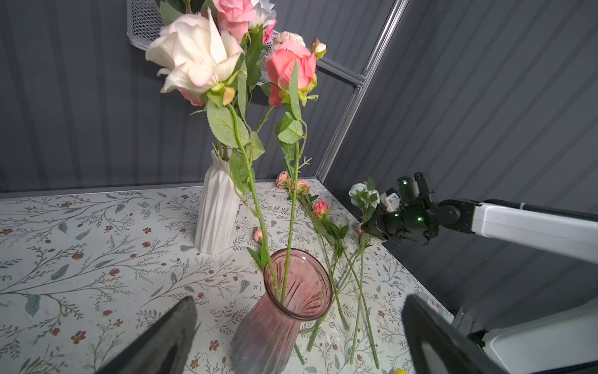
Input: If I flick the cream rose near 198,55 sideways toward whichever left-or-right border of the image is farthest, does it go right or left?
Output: right
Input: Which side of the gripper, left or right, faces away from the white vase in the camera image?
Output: right
